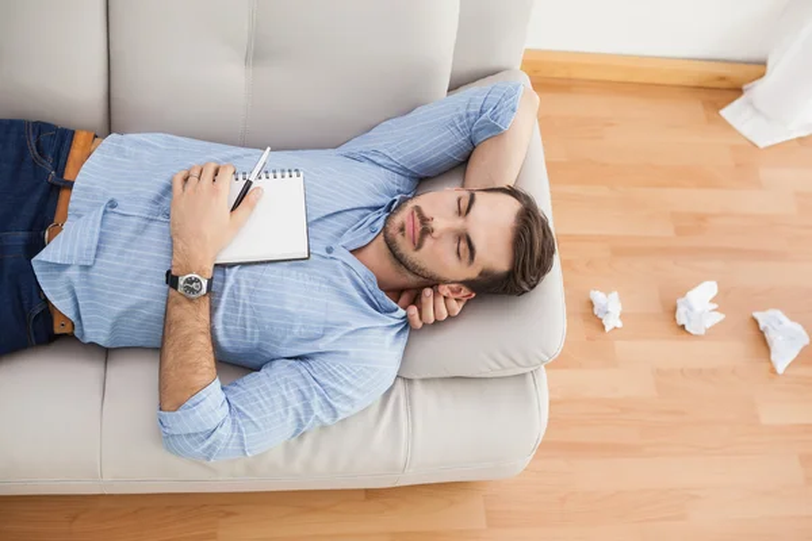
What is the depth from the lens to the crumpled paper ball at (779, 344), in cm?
224.0
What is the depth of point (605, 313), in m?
2.21
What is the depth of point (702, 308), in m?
2.24
